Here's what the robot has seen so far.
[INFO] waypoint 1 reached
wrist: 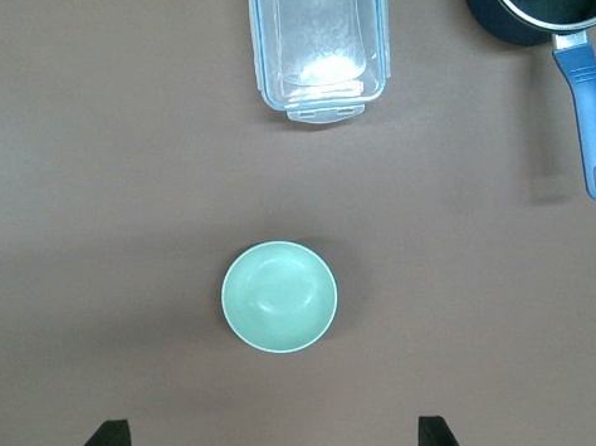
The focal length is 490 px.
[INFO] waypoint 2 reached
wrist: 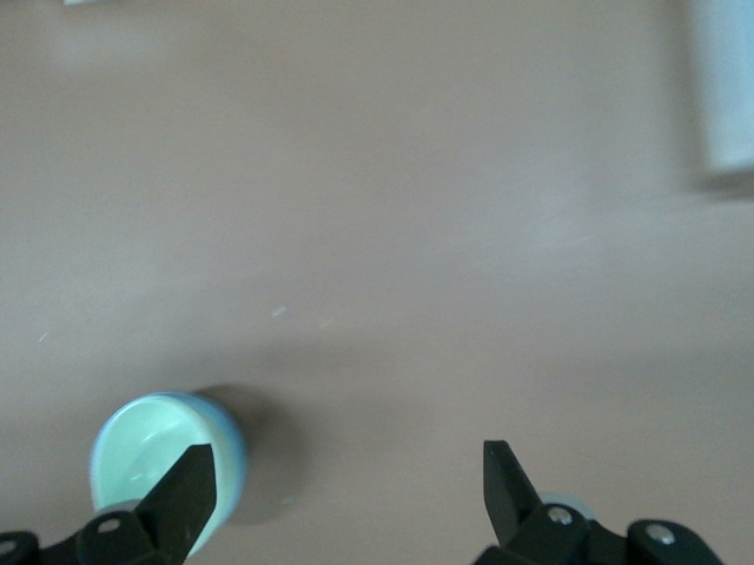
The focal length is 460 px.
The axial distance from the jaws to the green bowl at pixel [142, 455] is 219 mm.
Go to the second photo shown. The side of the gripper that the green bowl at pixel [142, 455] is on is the left.
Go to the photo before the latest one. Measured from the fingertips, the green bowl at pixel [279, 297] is 449 mm away.
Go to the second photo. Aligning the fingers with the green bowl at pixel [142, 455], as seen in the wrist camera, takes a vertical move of 115 mm down.
